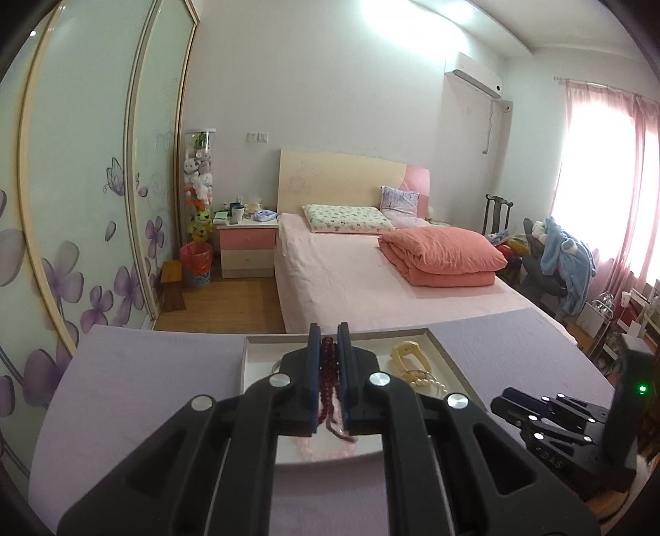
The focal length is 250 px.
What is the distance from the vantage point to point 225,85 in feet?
5.041

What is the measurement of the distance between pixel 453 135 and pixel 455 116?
0.241 meters

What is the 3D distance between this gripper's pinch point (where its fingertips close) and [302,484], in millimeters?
218

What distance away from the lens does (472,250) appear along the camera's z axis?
1.305 metres

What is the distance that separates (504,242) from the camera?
6.853 feet

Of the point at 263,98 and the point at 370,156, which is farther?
the point at 370,156

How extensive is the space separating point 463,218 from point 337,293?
2.373 meters

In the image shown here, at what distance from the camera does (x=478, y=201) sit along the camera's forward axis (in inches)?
106.52

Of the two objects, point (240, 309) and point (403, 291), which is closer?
point (403, 291)

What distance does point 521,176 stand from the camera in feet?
7.047

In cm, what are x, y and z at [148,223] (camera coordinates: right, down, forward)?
(-113.7, -28.7, 127.7)

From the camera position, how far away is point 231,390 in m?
0.309

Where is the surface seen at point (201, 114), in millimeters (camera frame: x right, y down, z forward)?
(-1047, -1266, 1596)

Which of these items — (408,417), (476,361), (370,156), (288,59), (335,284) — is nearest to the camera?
(408,417)

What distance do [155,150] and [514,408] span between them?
1918 millimetres

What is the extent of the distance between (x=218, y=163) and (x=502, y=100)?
133.92 inches

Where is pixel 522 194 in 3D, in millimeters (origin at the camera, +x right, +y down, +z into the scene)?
(2197, -850, 2177)

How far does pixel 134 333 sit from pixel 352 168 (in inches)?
82.70

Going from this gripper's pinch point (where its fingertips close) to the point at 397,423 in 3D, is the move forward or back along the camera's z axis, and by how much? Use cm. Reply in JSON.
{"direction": "back", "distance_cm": 7.2}

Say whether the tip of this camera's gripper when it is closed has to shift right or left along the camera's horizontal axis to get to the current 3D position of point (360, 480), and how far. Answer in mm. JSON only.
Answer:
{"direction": "right", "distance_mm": 36}

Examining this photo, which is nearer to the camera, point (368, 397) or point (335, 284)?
point (368, 397)

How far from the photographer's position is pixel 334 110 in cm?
188.4

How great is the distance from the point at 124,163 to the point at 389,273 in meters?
1.581

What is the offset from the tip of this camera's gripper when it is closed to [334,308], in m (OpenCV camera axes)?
(0.021, 0.129, 0.923)

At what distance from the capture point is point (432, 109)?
206.1cm

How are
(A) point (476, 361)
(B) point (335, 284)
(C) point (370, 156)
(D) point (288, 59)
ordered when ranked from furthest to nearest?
(C) point (370, 156) → (D) point (288, 59) → (B) point (335, 284) → (A) point (476, 361)

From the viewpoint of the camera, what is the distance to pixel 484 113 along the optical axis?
2.183 meters
